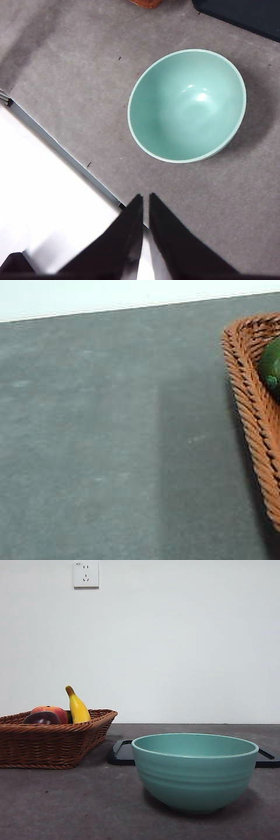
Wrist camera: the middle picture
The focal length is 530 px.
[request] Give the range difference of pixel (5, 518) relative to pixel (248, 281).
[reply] -0.351 meters.
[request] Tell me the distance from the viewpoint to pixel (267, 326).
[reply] 0.441 meters.
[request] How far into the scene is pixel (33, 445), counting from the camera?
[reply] 0.436 meters.
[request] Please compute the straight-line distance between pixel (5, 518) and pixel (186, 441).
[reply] 0.140 meters.
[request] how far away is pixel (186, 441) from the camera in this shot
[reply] 0.406 meters.
